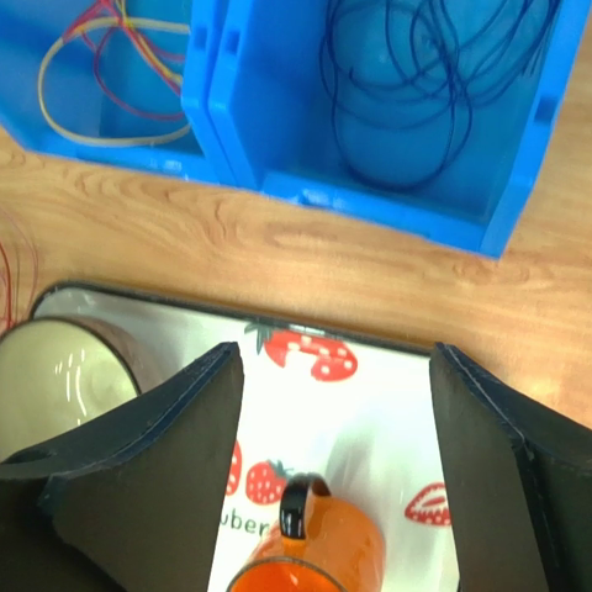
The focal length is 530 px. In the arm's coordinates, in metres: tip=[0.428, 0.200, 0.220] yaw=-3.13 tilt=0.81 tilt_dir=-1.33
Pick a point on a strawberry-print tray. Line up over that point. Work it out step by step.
Strawberry-print tray: at (337, 413)
Going straight down, the gripper lands at: (410, 291)
Offset right in the image ≈ -0.049 m
Offset up in the image ≈ -0.086 m
Image right, in the arm's axes = (cos(yaw), sin(yaw)) = (cos(-3.13), sin(-3.13)) = (-1.000, -0.012)
Image up, in the arm's axes = (-sin(yaw), cos(yaw)) = (0.012, -1.000)
Move = offset right × image right + offset up × image up = -0.049 × (-1.000, -0.012) + (-0.086) × (0.012, -1.000) = (0.048, 0.087) m
Goal = tip + move = (0.428, 0.200) + (0.048, 0.087) = (0.476, 0.287) m
Length of the move = √(0.048² + 0.087²) = 0.099 m
Already lined up (within 0.02 m)? 0.099 ≥ 0.02, so no
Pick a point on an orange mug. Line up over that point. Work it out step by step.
Orange mug: at (318, 554)
Going straight down, the gripper lands at: (410, 291)
Offset right in the image ≈ -0.043 m
Offset up in the image ≈ -0.145 m
Image right, in the arm's axes = (cos(yaw), sin(yaw)) = (cos(-3.13), sin(-3.13)) = (-1.000, -0.012)
Image up, in the arm's axes = (-sin(yaw), cos(yaw)) = (0.012, -1.000)
Move = offset right × image right + offset up × image up = -0.043 × (-1.000, -0.012) + (-0.145) × (0.012, -1.000) = (0.041, 0.146) m
Goal = tip + move = (0.428, 0.200) + (0.041, 0.146) = (0.469, 0.346) m
Length of the move = √(0.041² + 0.146²) = 0.152 m
Already lined up (within 0.02 m)? 0.152 ≥ 0.02, so no
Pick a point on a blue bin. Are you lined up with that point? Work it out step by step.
Blue bin: at (286, 138)
Going straight down, the gripper lands at: (410, 291)
Offset right in the image ≈ -0.071 m
Offset up in the image ≈ 0.094 m
Image right, in the arm's axes = (cos(yaw), sin(yaw)) = (cos(-3.13), sin(-3.13)) = (-1.000, -0.012)
Image up, in the arm's axes = (-sin(yaw), cos(yaw)) = (0.012, -1.000)
Move = offset right × image right + offset up × image up = -0.071 × (-1.000, -0.012) + 0.094 × (0.012, -1.000) = (0.072, -0.093) m
Goal = tip + move = (0.428, 0.200) + (0.072, -0.093) = (0.500, 0.107) m
Length of the move = √(0.072² + (-0.093)²) = 0.118 m
Lined up (within 0.02 m)? 0.118 ≥ 0.02, so no
